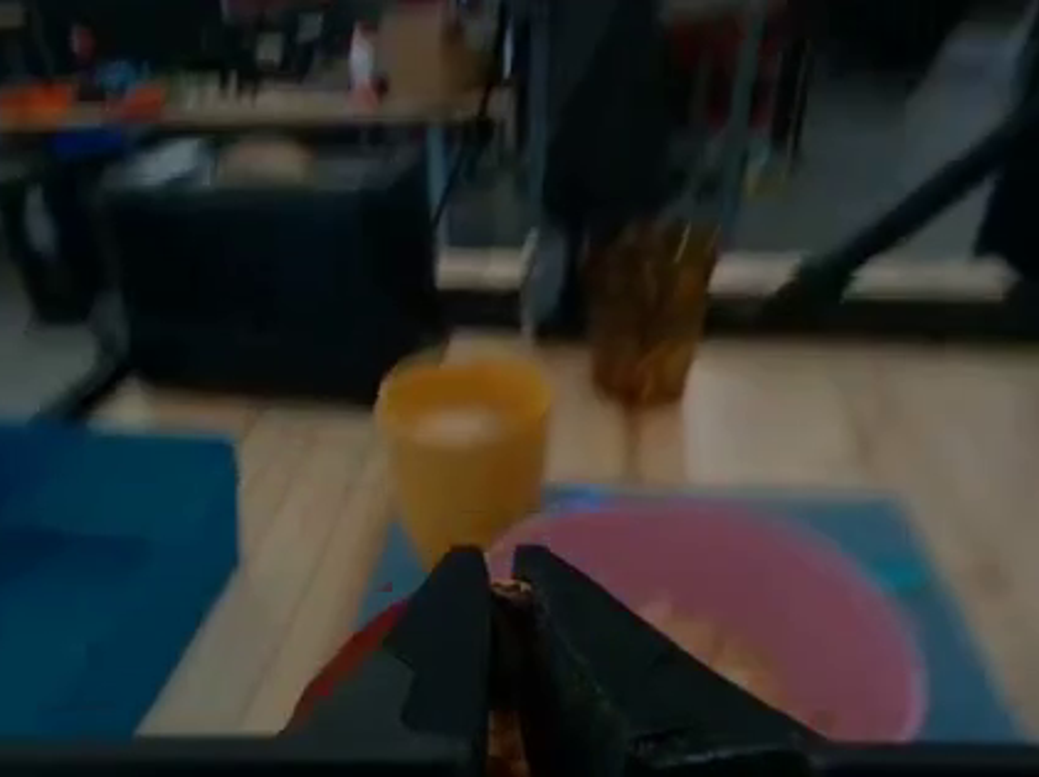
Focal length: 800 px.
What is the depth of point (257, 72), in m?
3.038
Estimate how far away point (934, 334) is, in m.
0.618
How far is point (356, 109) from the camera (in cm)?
268.5
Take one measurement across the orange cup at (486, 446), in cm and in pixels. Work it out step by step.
Physical span ≈ 7.0 cm
Opposite edges: (394, 470), (547, 431)
Span in pixels = √((547 - 394)² + (470 - 431)²) = 158 px
